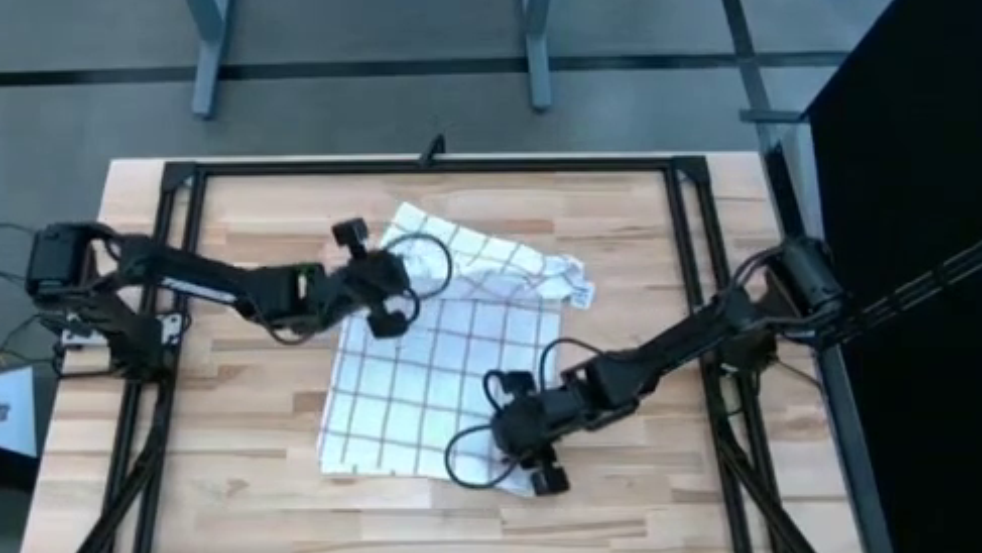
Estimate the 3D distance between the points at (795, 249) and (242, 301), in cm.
63.1
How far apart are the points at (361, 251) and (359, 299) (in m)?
0.15
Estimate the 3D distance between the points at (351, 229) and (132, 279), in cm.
30.9
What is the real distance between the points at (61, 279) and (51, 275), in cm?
1.0
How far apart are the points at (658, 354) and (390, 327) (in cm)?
37.9
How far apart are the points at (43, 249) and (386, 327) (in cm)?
45.2
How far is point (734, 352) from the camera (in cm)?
88.4
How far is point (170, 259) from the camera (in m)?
0.71
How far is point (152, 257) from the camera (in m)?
0.70
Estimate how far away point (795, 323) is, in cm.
65.7
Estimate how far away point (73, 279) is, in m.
0.68
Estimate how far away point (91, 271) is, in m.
0.72
